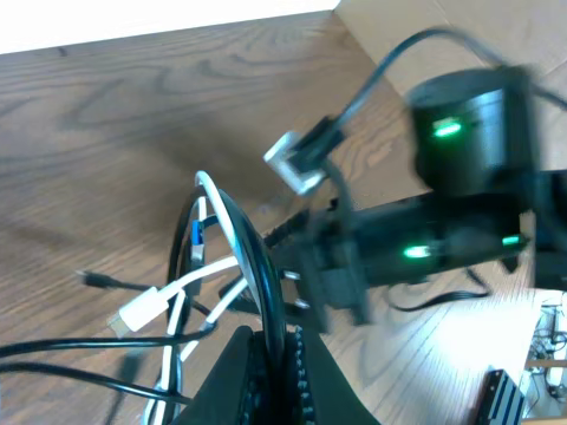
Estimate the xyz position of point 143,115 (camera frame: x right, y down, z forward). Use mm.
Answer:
(-180, -125, 489)

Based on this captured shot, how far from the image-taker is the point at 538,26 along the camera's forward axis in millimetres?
699

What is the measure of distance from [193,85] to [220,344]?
0.364 meters

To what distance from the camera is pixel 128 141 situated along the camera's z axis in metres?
0.461

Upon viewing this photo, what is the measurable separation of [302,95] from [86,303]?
19.62 inches

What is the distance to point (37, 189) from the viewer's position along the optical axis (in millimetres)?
381

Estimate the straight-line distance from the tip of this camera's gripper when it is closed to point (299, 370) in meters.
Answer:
0.019

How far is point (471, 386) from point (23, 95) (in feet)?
2.376

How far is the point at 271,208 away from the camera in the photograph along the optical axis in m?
0.534

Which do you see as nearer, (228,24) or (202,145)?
(202,145)

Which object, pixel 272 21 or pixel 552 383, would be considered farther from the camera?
pixel 552 383

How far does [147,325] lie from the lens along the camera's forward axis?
379 mm

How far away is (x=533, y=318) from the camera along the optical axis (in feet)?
2.552

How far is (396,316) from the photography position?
0.572m

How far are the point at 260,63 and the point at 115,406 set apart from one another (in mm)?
556

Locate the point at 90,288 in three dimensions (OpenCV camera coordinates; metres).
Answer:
(-0.187, 0.074, 0.368)

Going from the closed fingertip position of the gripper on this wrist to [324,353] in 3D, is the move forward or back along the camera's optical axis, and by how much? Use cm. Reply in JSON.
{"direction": "back", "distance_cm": 1.8}

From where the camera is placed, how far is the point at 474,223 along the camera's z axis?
241mm

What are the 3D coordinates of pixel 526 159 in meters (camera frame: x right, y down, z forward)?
(0.133, -0.029, 0.211)

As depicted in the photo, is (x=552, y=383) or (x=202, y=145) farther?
(x=552, y=383)

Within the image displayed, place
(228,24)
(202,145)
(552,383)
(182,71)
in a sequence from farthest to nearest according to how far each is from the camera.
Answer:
(552,383), (228,24), (182,71), (202,145)

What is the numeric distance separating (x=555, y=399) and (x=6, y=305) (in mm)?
2546

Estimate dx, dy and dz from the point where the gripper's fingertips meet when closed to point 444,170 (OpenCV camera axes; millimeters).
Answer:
(97, -58, 131)

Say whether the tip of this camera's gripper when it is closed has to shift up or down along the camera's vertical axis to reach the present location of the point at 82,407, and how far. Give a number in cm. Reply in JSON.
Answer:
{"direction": "down", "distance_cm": 13.4}

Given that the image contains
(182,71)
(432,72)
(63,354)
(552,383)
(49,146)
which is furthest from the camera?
(552,383)

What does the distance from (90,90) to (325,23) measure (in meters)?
0.583

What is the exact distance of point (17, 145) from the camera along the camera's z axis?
0.389 metres
